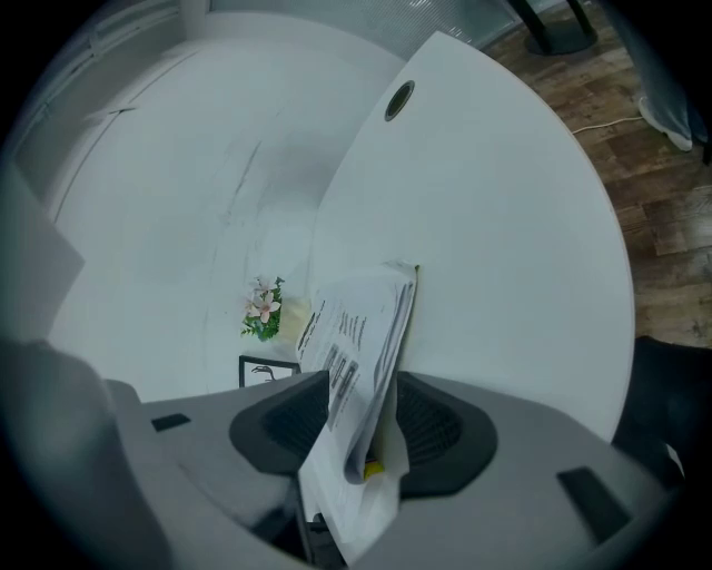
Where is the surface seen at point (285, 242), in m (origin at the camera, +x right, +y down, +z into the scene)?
(-0.247, -0.158, 0.533)

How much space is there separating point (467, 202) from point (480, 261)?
0.038 metres

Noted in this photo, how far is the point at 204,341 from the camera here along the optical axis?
39.7 cm

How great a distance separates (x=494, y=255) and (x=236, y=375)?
0.644 meters

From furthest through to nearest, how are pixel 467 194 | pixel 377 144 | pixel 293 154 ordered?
pixel 293 154 → pixel 377 144 → pixel 467 194

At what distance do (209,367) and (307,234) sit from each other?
551mm

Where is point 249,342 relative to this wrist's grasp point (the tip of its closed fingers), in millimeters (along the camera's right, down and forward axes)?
(-331, 115, 352)

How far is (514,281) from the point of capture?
0.059 m

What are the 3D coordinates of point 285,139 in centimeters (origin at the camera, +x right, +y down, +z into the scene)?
(-31.5, -64.6, 55.4)

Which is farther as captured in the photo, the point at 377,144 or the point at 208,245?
the point at 208,245

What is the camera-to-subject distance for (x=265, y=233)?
1.663ft

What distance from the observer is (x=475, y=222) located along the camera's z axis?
0.079m

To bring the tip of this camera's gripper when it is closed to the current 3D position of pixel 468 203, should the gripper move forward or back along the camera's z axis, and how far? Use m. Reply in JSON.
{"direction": "back", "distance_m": 0.024}

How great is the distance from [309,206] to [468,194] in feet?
1.996

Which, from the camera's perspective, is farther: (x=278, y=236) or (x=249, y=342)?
(x=278, y=236)

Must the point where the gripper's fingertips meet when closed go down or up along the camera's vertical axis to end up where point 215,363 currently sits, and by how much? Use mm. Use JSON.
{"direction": "down", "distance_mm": 180}

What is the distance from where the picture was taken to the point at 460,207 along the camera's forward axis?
0.088 meters

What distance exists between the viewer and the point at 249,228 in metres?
0.486

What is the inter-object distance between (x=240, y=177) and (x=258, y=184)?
7.6 cm

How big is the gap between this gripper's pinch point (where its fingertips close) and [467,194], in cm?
13.4

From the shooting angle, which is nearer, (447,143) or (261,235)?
(447,143)

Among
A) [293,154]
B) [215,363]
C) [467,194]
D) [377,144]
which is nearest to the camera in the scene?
[467,194]

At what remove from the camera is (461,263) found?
86mm

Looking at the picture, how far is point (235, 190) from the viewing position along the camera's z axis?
467 mm

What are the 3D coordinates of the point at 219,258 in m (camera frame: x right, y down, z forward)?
(-0.438, -0.094, 0.440)

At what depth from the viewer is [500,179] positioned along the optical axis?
64mm

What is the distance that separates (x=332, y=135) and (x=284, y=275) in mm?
733
